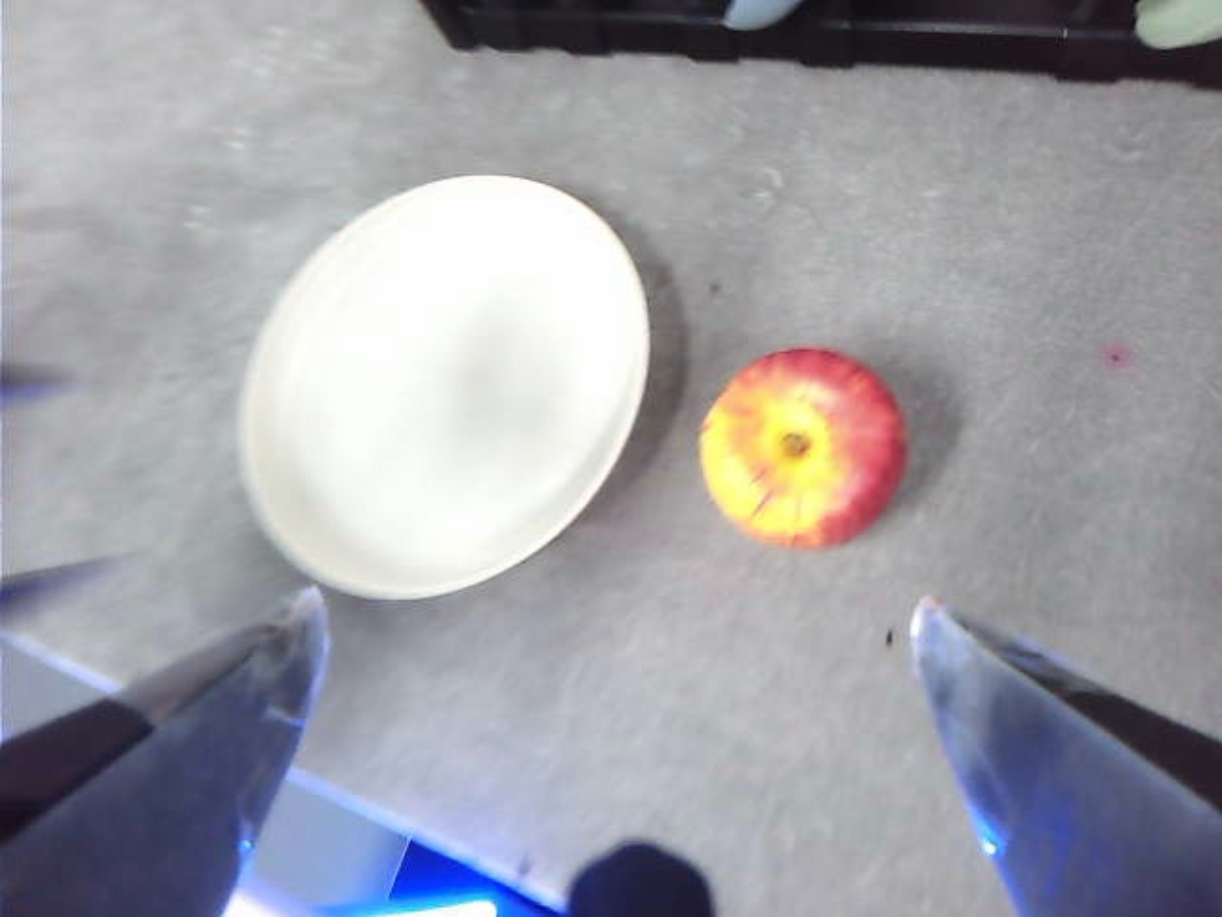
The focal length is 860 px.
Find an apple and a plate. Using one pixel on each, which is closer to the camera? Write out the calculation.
Apple: at (802, 444), depth ≈ 28.7 cm
Plate: at (449, 381), depth ≈ 41.1 cm
Depths: 28.7 < 41.1
Closer to the camera: apple
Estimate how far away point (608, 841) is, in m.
0.327
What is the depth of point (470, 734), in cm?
35.6
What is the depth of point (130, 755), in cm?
8.2
